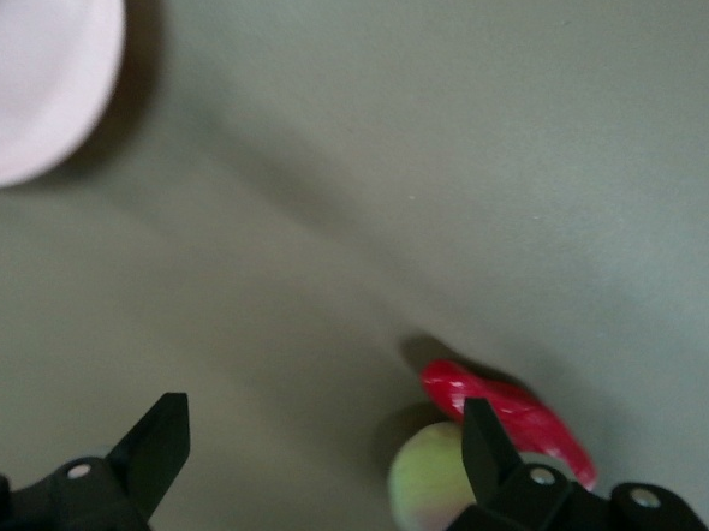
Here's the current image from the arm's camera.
Would you say the chili at [508, 405] is left or right of the gripper?
Right.
Verify: TCP axis passes within 0.05 m of the peach at [430, 484].
No.
Tell me how to nudge the arm so it's aiming right at the pink plate at [28, 73]. Give it in metres.
0.166 m to the left, 0.148 m up.
Tell me how much farther the gripper must advance to line up with the chili at [508, 405]. Give it in metres.
About 0.107 m.
